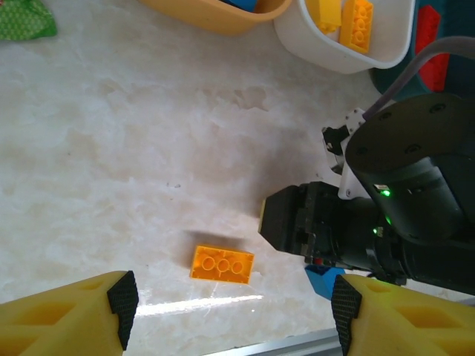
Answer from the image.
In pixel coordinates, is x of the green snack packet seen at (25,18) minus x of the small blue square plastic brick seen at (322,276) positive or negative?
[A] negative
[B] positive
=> [A] negative
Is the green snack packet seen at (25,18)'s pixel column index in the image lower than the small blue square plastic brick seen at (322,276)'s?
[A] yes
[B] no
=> [A] yes
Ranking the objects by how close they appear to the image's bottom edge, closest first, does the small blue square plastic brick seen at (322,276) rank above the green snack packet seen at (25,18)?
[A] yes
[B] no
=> [A] yes
